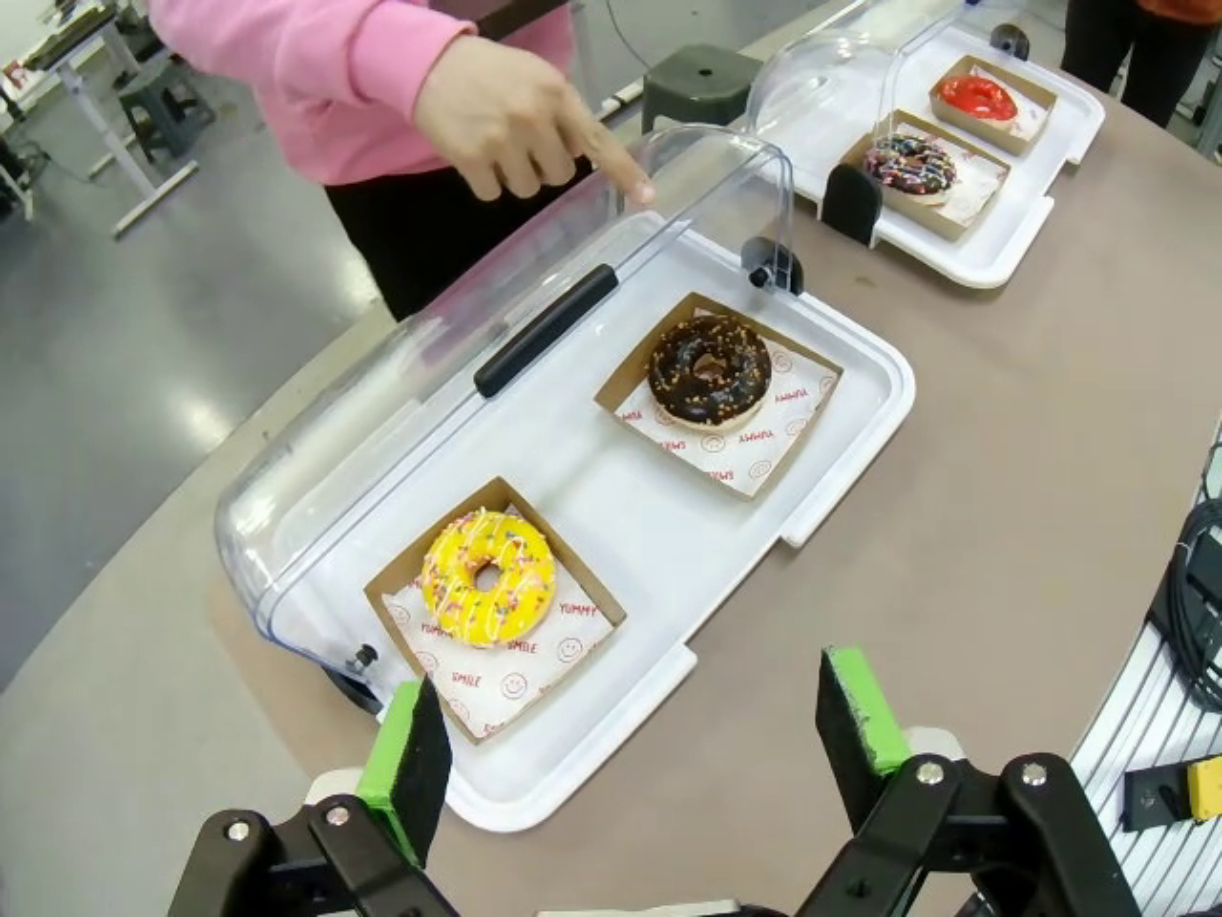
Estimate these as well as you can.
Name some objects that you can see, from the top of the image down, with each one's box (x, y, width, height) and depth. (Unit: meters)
clear plastic cover: [747, 0, 284, 136], 0.472 m
white display tray: [760, 27, 346, 261], 0.650 m
dark green stool: [642, 44, 120, 88], 1.513 m
cardboard tray: [930, 53, 128, 102], 0.639 m
dark green stool: [120, 57, 96, 105], 2.459 m
red donut: [938, 75, 80, 47], 0.618 m
cardboard tray: [840, 111, 170, 130], 0.560 m
clear plastic cover: [216, 126, 576, 548], 0.325 m
sprinkled donut: [865, 134, 92, 70], 0.574 m
white display tray: [273, 229, 642, 602], 0.483 m
chocolate donut: [649, 315, 122, 115], 0.522 m
yellow donut: [420, 508, 136, 138], 0.446 m

